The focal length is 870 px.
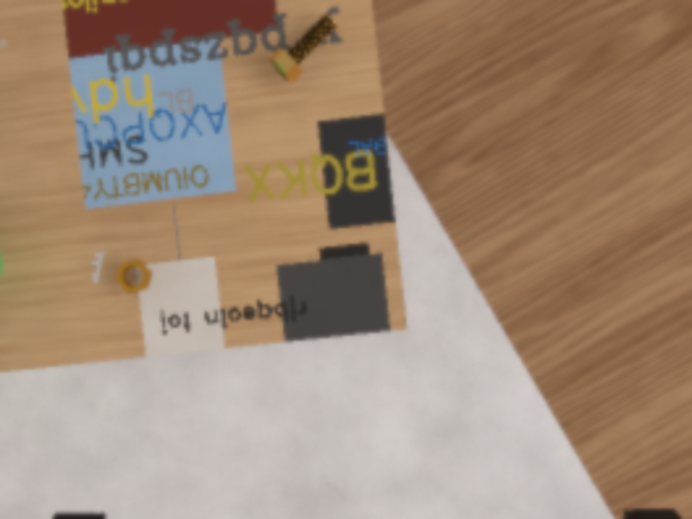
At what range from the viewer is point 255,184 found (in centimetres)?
45.8

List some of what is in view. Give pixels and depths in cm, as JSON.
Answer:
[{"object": "bolt", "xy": [302, 48], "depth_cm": 44.9}, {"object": "nut", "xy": [145, 276], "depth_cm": 44.6}]

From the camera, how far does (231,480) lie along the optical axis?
0.454 m

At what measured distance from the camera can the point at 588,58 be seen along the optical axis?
122.1cm

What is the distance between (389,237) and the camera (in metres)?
0.457

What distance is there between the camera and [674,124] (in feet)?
4.000
